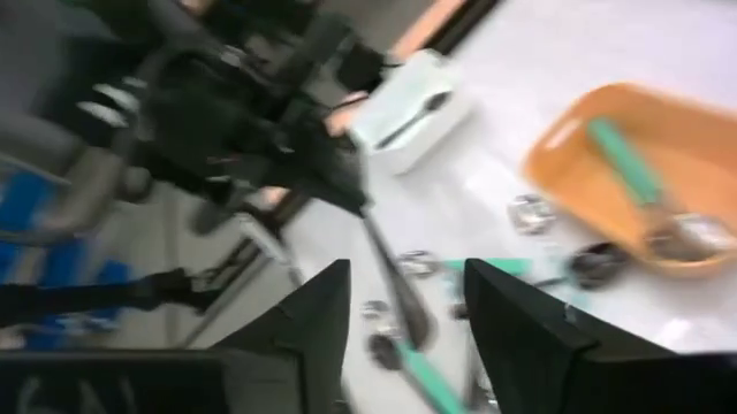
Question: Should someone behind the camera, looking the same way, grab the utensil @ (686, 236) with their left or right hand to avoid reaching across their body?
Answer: Right

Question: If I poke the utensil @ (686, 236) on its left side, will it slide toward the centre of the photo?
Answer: No

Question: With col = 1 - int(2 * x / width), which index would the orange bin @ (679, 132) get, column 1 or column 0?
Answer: Column 0

